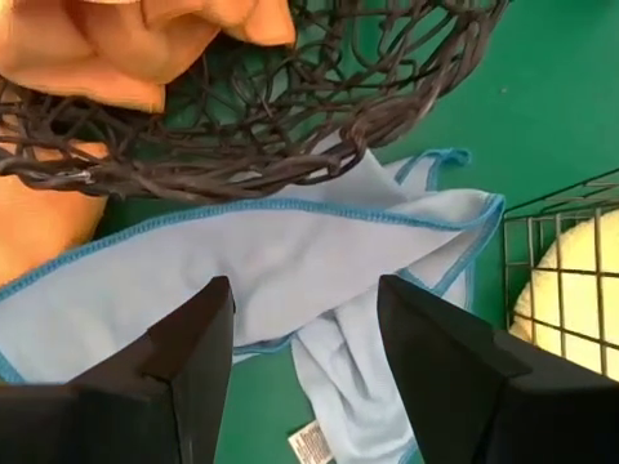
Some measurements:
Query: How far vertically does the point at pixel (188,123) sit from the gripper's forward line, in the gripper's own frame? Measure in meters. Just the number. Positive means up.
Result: +0.027
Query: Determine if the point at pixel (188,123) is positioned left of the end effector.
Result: yep
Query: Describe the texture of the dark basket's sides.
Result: Loosely woven, tangled strands
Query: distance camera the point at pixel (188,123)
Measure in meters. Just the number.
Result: 0.256
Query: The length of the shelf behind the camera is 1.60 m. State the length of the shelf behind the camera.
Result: The shelf behind the camera is 1.60 m long.
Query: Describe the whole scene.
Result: A pale blue cloth lies crumpled on a green surface in front of a black gripper. A dark woven basket with orange fabric is at the upper left, and a wire basket holding something pale yellow is at the right.
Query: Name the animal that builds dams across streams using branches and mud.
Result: The beaver
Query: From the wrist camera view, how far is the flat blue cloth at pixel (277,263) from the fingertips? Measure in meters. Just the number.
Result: 0.116
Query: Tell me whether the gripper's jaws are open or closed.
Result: The gripper's jaws are apart, so it is open.
